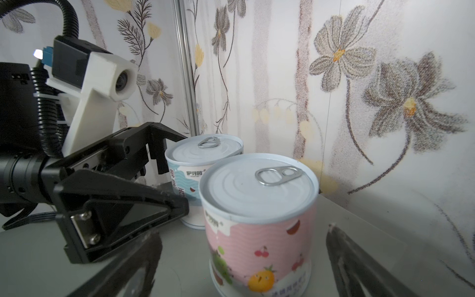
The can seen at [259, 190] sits 2.7 cm from the gripper's fingertips.
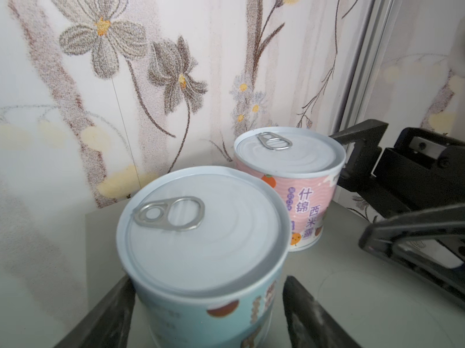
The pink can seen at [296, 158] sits 9.1 cm from the gripper's fingertips.
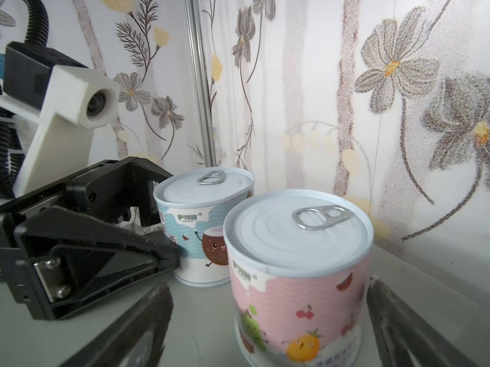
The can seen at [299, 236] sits 2.9 cm from the gripper's fingertips.
